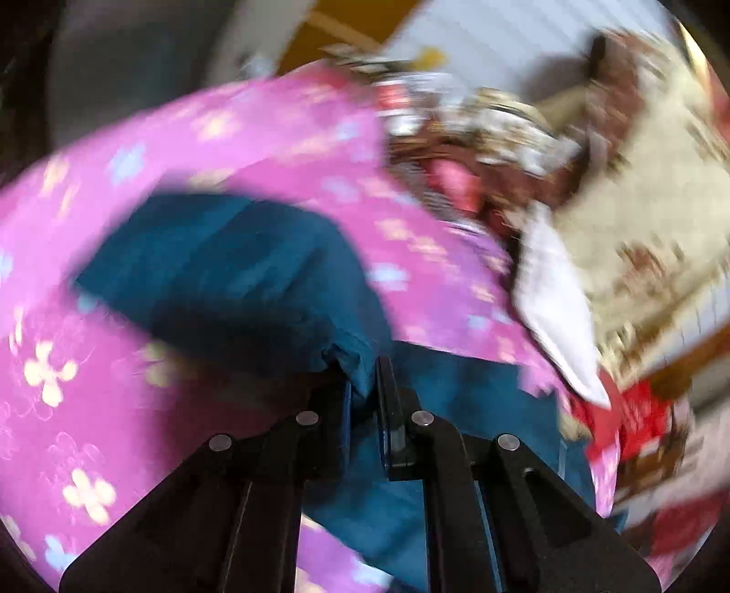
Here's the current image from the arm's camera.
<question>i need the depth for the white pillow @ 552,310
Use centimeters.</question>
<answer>47.7</answer>
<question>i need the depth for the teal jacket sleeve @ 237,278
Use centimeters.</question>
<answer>14.5</answer>
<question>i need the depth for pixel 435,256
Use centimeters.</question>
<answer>42.9</answer>
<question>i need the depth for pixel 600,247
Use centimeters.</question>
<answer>60.4</answer>
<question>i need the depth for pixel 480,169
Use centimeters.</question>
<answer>54.9</answer>
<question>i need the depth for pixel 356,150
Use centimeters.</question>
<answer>45.2</answer>
